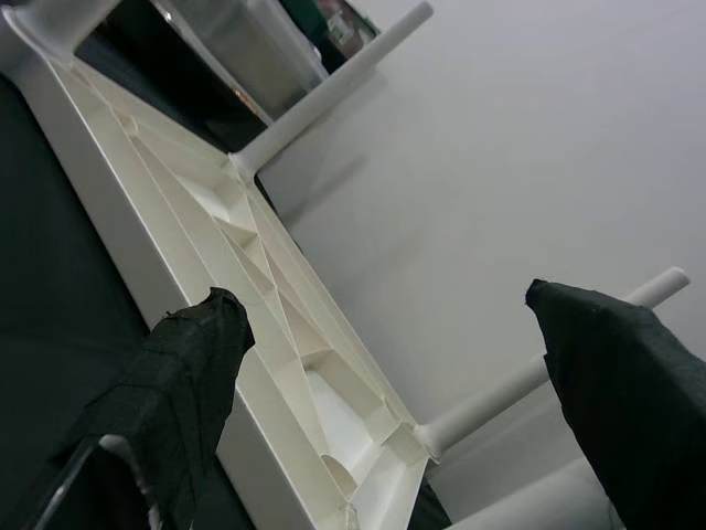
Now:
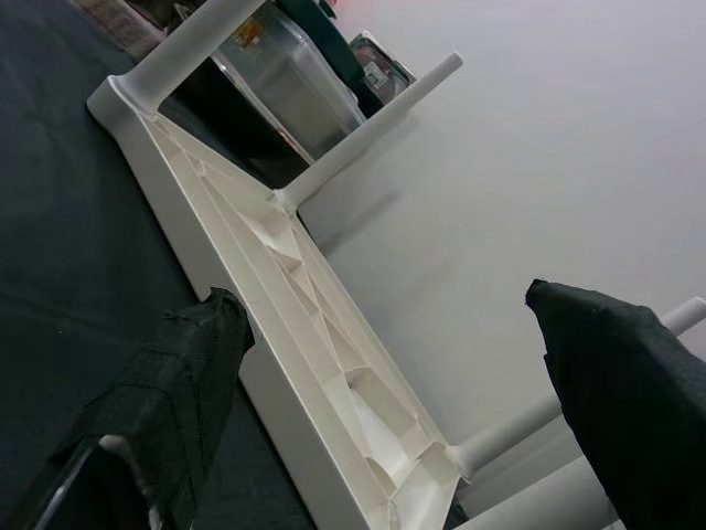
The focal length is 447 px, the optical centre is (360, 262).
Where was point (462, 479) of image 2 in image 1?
[431, 460]
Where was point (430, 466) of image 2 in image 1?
[398, 448]
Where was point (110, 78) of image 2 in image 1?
[5, 12]
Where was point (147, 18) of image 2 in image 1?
out of view
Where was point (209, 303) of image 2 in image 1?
on the gripper
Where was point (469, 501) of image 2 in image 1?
[438, 481]
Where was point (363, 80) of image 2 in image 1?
[327, 34]
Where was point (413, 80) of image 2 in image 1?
[379, 34]
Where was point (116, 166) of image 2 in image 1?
[16, 121]
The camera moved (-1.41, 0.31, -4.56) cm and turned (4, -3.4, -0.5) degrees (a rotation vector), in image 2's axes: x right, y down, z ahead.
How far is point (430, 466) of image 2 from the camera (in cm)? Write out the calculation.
Same point in image 1: (398, 448)
Lens distortion: small
With the camera's turn undone = (398, 448) rotated by (-4, 3.4, 0.5) degrees = (425, 488)
Disparity in y = 488 - 466 = 22 px
Pixels from centre = 488 - 262 = 226 px
Depth = (focal length * move down - pixels from centre * move ahead) / disparity = (447 * 0.31 - 226 * (-4.56)) / 22 = (138.57 - (-1030.56)) / 22 = 1169.13 / 22 = 53.1 cm
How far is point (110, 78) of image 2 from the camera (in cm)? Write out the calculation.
Same point in image 1: (5, 12)
Lens distortion: small
With the camera's turn undone = (5, 12) rotated by (-4, 3.4, 0.5) degrees = (59, 58)
Disparity in x = 59 - 110 = -51 px
Pixels from centre = 59 - 360 = -301 px
Depth = (focal length * move right - pixels from centre * move ahead) / disparity = (447 * (-1.41) - (-301) * (-4.56)) / (-51) = (-630.27 - 1372.56) / (-51) = -2002.83 / (-51) = 39.3 cm
